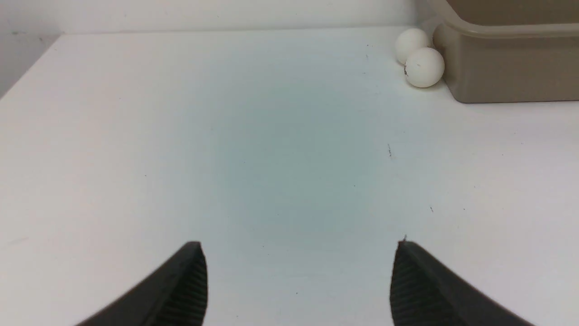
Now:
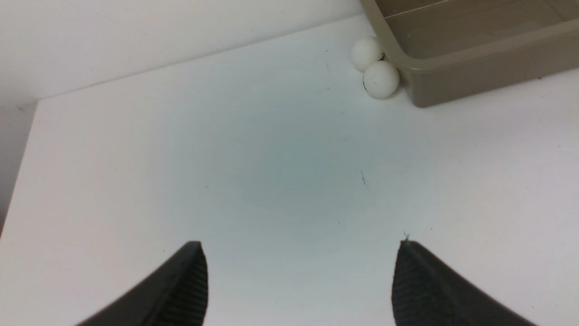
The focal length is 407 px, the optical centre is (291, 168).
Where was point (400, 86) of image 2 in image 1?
[442, 79]
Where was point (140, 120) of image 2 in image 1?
[159, 65]
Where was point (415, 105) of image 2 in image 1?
[456, 100]
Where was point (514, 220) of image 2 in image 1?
[565, 219]
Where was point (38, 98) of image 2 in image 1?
[61, 32]
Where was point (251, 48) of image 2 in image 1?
[290, 32]
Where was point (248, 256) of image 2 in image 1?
[241, 199]
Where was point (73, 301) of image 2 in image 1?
[22, 204]
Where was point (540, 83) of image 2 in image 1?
out of view
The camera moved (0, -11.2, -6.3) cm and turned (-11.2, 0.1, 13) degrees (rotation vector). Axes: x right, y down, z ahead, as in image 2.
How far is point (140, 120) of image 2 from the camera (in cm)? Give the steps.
In image 1: (159, 65)
Lens distortion: small
Without the rotation = (159, 65) rotated by (11.2, -0.1, -13) degrees = (119, 11)
Shift in y = 11 - 120 = -109 px
Pixels from centre = 11 - 168 = -157 px
Depth = (focal length · move down - pixels from centre · move ahead) / shift = (407 · (-11.2) - (-157) · (-6.3)) / (-109) = (-4558.4 - 989.1) / (-109) = -5547.5 / (-109) = 50.9 cm
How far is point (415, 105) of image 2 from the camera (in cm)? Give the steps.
In image 1: (456, 100)
Lens distortion: small
Without the rotation = (456, 100) rotated by (11.2, -0.1, -13) degrees = (436, -24)
Shift in y = -24 - 105 = -129 px
Pixels from centre = -24 - 168 = -192 px
Depth = (focal length · move down - pixels from centre · move ahead) / shift = (407 · (-11.2) - (-192) · (-6.3)) / (-129) = (-4558.4 - 1209.6) / (-129) = -5768 / (-129) = 44.7 cm
